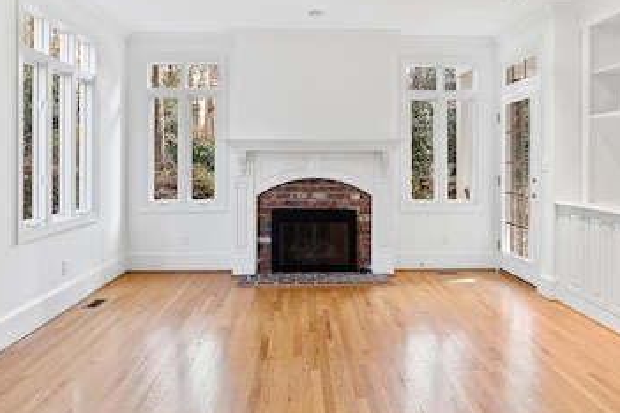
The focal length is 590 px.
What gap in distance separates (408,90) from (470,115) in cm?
83

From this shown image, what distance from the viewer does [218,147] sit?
277 inches

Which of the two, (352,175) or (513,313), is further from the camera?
(352,175)

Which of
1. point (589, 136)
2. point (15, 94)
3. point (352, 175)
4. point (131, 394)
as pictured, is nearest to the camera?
point (131, 394)

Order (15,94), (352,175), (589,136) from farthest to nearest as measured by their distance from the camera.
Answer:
(352,175) > (589,136) > (15,94)

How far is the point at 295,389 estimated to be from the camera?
136 inches

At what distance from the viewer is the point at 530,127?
603 centimetres

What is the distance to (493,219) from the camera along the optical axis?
23.3 ft

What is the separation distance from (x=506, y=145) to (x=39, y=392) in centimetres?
538

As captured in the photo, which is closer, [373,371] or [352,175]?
[373,371]

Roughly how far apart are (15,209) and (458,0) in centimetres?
413

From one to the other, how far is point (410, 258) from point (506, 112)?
6.81 ft

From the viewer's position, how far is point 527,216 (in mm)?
6273

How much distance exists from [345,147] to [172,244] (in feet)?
7.73

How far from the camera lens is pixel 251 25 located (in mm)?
6328

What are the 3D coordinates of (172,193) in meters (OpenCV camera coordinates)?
(-1.64, -0.17, 7.07)

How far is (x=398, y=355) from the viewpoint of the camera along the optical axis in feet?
13.2

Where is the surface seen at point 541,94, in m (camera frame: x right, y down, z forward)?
(2.32, -1.13, 5.71)

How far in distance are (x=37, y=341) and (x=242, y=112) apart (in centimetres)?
327

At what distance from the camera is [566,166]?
549 cm

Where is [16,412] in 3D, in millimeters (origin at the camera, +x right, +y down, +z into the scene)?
(-1518, 1057, 3202)

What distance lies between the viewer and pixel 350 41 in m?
6.58

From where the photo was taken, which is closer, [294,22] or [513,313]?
[513,313]
